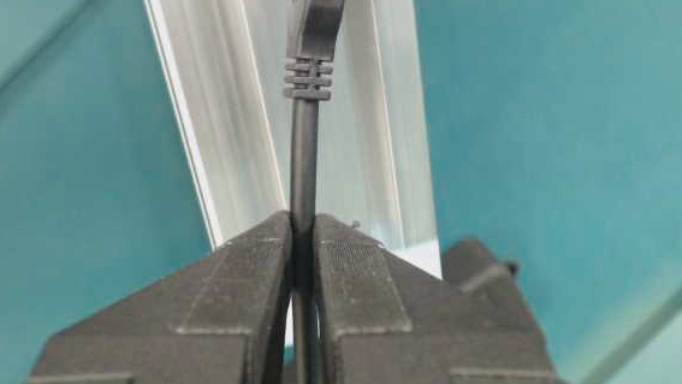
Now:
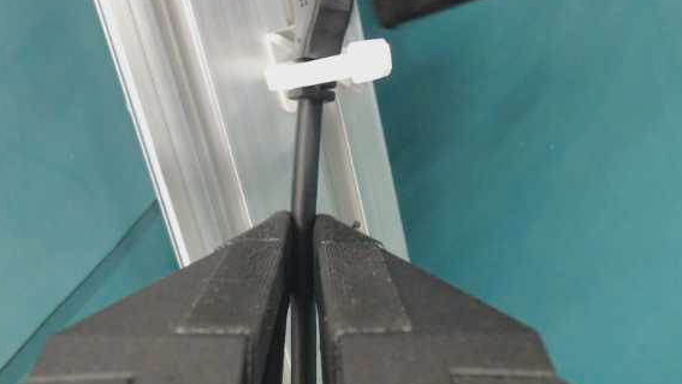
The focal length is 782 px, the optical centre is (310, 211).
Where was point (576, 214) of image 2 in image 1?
[607, 27]
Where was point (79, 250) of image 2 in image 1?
[37, 8]
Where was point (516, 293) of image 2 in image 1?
[530, 112]
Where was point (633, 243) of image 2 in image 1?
[665, 68]
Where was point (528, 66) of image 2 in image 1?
out of view
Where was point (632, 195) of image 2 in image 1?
[672, 11]
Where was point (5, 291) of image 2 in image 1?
out of view
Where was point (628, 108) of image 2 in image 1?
out of view
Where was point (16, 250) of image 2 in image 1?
out of view
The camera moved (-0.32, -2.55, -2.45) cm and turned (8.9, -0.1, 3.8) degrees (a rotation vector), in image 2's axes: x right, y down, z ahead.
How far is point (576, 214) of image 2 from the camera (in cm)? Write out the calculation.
In image 1: (607, 27)
Lens distortion: small
Without the rotation = (607, 27) rotated by (-8.9, 0.1, -3.8) degrees = (592, 133)
Shift in y = 133 - 214 = -81 px
Pixels from centre = 133 - 211 = -78 px
Depth = (focal length · move down - pixels from centre · move ahead) / shift = (782 · (-2.55) - (-78) · (-2.45)) / (-81) = (-1994.1 - 191.1) / (-81) = -2185.2 / (-81) = 27.0 cm
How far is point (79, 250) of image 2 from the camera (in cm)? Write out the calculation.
In image 1: (37, 8)
Lens distortion: small
Without the rotation = (37, 8) rotated by (-8.9, 0.1, -3.8) degrees = (37, 151)
Shift in y = 151 - 250 = -99 px
Pixels from centre = 151 - 211 = -60 px
Depth = (focal length · move down - pixels from centre · move ahead) / shift = (782 · (-2.55) - (-60) · (-2.45)) / (-99) = (-1994.1 - 147) / (-99) = -2141.1 / (-99) = 21.6 cm
